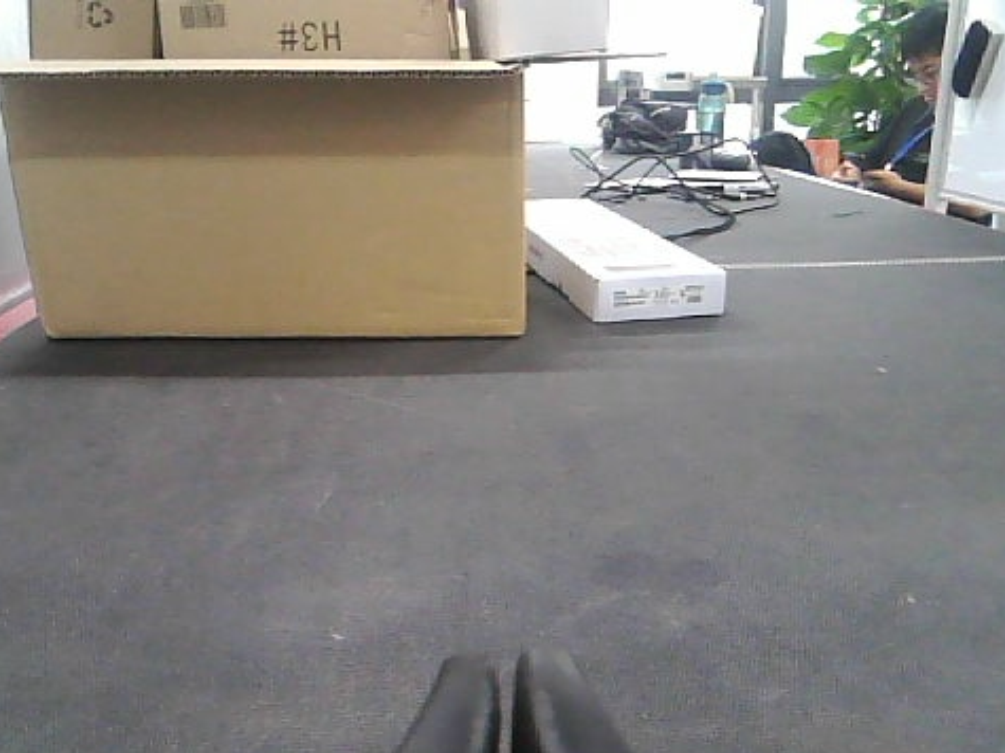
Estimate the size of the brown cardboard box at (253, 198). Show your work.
Actual span: about 43.7 cm
Opposite edges: (20, 198), (521, 198)
Apparent span = 521 - 20 = 501 px
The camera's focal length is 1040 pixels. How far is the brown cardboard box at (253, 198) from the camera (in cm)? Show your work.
Depth = focal length * actual span / apparent span = 1040 * 43.7 / 501 = 90.7 cm
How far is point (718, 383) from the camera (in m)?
0.85
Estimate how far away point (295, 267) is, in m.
0.95
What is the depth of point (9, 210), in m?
1.16
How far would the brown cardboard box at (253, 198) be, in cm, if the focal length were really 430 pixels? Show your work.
Depth = focal length * actual span / apparent span = 430 * 43.7 / 501 = 37.5 cm
